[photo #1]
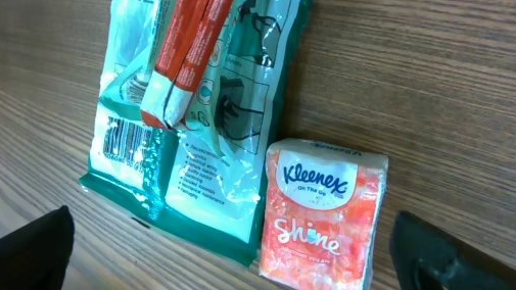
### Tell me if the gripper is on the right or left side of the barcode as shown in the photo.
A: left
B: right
B

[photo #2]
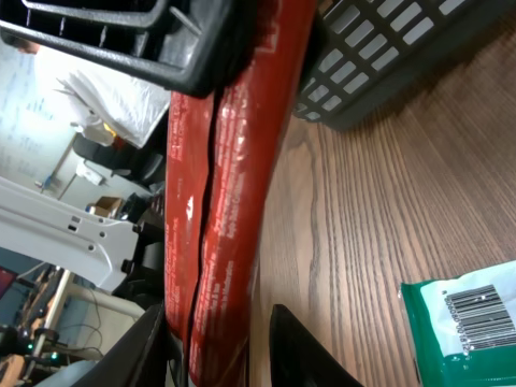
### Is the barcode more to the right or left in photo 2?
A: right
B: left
A

